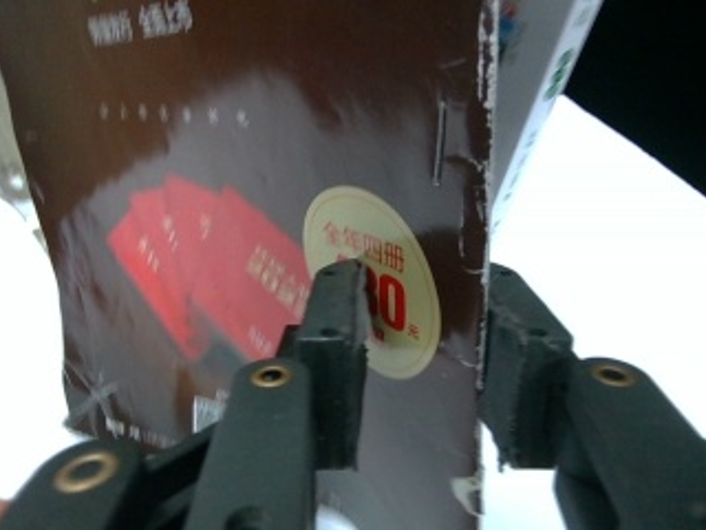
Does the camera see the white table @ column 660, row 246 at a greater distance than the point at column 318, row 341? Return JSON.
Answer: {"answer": true}
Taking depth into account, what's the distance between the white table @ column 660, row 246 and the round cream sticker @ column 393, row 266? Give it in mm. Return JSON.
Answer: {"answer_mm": 349}
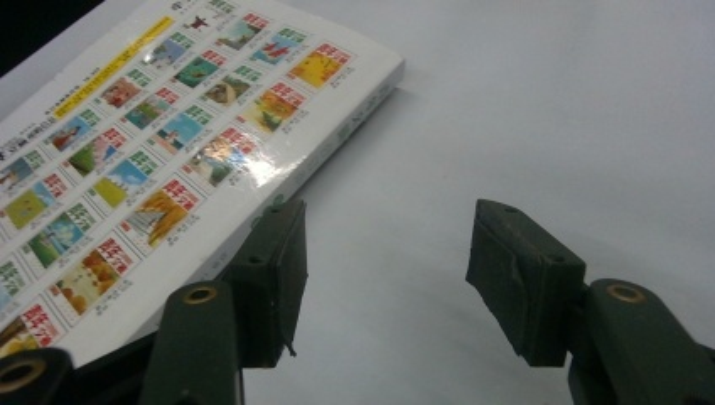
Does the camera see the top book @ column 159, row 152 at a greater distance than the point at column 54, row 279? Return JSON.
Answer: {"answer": true}
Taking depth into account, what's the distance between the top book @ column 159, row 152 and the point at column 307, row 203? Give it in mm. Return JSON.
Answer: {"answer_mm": 80}
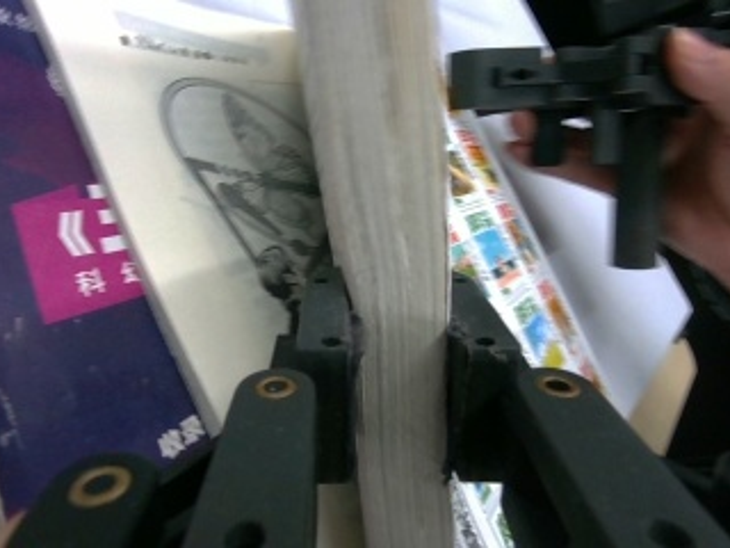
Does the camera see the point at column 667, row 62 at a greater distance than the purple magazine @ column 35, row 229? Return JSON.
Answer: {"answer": true}
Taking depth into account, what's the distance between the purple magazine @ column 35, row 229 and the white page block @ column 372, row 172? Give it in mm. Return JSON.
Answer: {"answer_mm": 64}
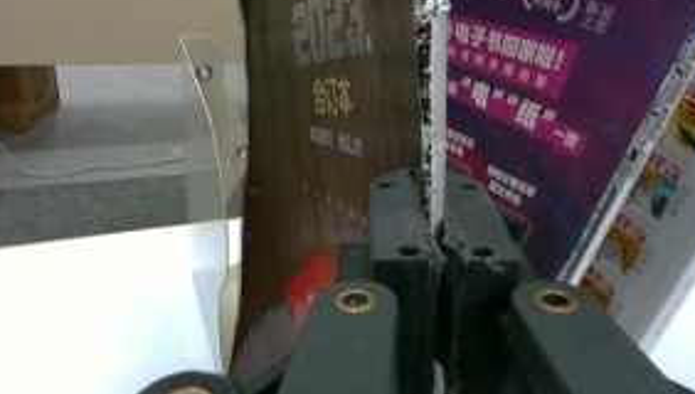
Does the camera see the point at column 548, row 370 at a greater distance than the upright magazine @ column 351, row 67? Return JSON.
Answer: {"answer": false}
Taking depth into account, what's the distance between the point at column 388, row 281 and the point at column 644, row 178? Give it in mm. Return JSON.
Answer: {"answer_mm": 220}
